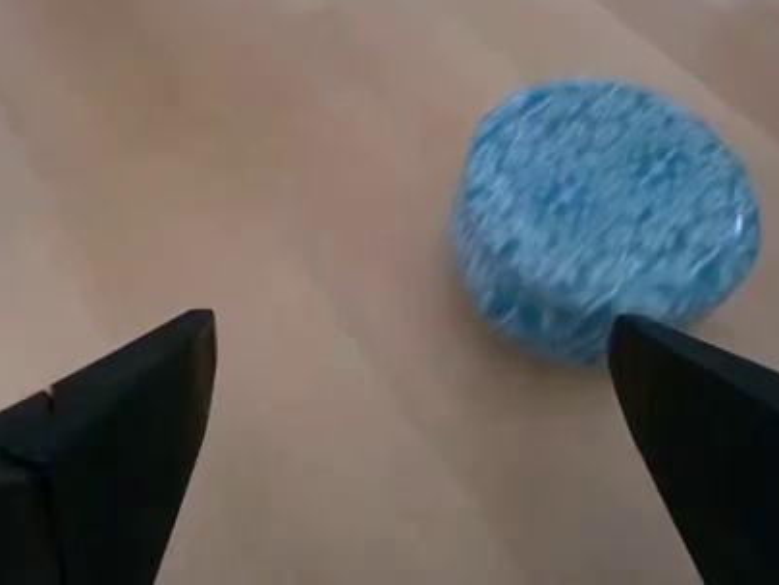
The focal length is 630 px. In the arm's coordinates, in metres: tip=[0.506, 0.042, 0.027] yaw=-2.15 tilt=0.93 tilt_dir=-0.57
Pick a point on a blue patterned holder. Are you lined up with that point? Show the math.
Blue patterned holder: at (606, 219)
Going straight down, the gripper lands at: (412, 409)
Error right in the picture ≈ 0.037 m
Error up in the picture ≈ 0.027 m
Picture right, in the arm's axes = (cos(yaw), sin(yaw)) = (cos(-2.15), sin(-2.15)) = (-0.547, -0.837)
Picture up, in the arm's axes = (-sin(yaw), cos(yaw)) = (0.837, -0.547)
Move = error right × picture right + error up × picture up = 0.037 × (-0.547, -0.837) + 0.027 × (0.837, -0.547) = (0.002, -0.046) m
Goal = tip + move = (0.506, 0.042) + (0.002, -0.046) = (0.508, -0.004) m
Distance to move = √(0.002² + (-0.046)²) = 0.046 m
Lined up (within 0.02 m)? 0.046 ≥ 0.02, so no
